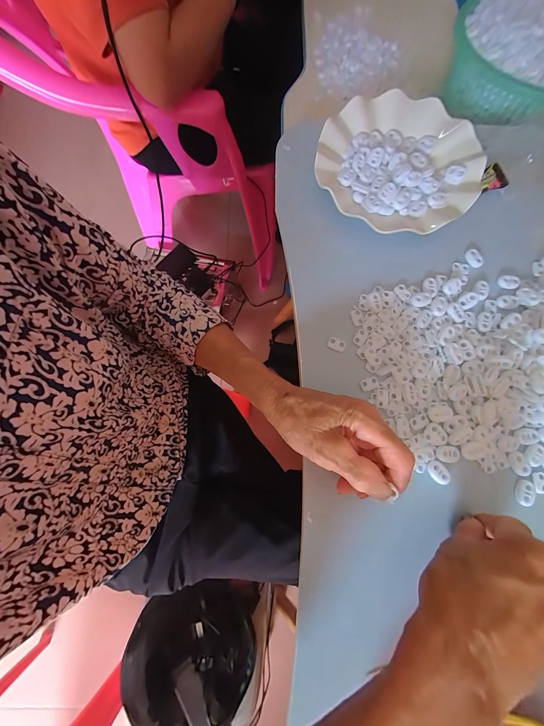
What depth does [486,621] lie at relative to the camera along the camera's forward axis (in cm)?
14.9

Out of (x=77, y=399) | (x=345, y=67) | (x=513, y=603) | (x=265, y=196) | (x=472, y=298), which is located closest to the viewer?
(x=513, y=603)

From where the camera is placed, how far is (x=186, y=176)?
0.711 m

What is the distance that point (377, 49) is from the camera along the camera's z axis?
452mm

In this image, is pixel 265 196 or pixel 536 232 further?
pixel 265 196

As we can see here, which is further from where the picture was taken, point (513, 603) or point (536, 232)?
point (536, 232)

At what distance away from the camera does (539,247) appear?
0.993ft

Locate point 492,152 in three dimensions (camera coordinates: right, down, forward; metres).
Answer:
(0.256, -0.244, 0.315)

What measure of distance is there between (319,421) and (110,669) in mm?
1135

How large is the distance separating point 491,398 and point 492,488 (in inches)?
3.27

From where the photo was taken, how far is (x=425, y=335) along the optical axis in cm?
27.8

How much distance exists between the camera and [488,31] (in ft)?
1.177

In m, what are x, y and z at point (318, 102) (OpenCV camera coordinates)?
(0.090, -0.501, 0.523)

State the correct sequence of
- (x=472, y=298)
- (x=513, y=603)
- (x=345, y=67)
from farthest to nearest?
(x=345, y=67) > (x=472, y=298) > (x=513, y=603)

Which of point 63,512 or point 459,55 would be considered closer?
point 63,512

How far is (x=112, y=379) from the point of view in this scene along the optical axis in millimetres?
246

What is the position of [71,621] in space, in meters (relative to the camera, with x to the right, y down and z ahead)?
(-0.632, 0.811, 0.854)

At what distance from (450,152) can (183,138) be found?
1.873ft

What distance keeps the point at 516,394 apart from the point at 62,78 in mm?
841

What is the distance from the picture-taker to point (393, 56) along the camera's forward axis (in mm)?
482

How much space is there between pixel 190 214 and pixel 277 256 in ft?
2.192

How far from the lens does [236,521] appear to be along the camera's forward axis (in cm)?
37.9

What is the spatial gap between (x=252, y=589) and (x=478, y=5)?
1.018 metres
